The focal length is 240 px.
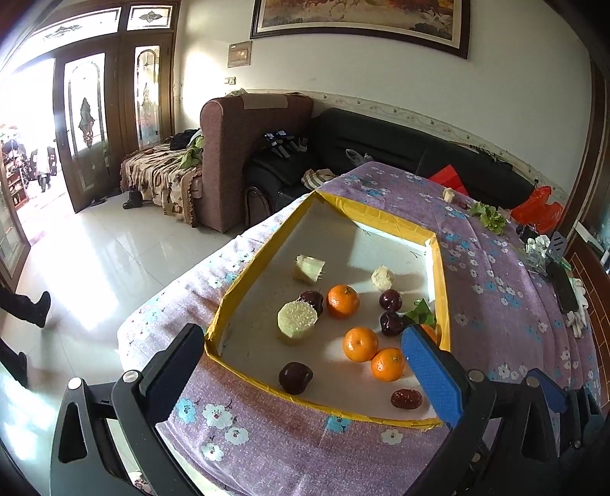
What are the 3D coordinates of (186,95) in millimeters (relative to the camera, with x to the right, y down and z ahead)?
(-1520, -2088, 2233)

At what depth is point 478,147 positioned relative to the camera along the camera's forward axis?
123.5cm

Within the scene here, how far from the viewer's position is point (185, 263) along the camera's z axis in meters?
1.34

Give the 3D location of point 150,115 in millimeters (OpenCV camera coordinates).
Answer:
(-1972, -1824, 2122)

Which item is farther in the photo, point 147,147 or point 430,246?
point 147,147

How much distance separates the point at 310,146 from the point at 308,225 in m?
1.45

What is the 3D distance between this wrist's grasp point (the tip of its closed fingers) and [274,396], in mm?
111

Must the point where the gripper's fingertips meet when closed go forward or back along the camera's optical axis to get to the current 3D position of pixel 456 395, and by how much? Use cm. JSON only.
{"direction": "back", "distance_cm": 7.5}

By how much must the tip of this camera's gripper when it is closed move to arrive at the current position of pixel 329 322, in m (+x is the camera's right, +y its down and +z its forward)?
(0.029, 0.038, 0.121)

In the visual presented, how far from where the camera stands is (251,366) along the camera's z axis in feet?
0.67

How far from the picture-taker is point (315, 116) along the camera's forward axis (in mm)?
1761

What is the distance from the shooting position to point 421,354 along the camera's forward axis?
0.283 feet

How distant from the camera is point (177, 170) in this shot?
1.50 metres

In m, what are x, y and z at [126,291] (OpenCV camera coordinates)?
(-1.067, 0.206, 1.102)

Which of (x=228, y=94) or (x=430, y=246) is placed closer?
(x=430, y=246)

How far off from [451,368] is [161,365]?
10.9 centimetres

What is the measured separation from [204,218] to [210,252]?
0.29m

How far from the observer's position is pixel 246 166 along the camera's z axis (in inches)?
53.70

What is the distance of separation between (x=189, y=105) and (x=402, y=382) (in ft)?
11.02

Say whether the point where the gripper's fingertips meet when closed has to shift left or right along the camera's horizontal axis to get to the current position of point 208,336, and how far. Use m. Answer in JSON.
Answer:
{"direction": "left", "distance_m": 0.081}

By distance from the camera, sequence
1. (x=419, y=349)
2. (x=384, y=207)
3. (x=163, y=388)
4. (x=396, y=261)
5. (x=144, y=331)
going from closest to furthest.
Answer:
(x=163, y=388) < (x=419, y=349) < (x=144, y=331) < (x=396, y=261) < (x=384, y=207)

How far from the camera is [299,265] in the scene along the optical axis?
281 mm

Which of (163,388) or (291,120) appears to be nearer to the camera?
(163,388)

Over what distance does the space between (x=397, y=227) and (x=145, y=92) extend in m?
3.27

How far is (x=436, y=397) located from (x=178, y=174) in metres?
1.80

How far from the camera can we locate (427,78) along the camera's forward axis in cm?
116.5

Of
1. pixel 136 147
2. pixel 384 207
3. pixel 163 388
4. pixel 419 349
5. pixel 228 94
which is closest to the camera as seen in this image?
pixel 163 388
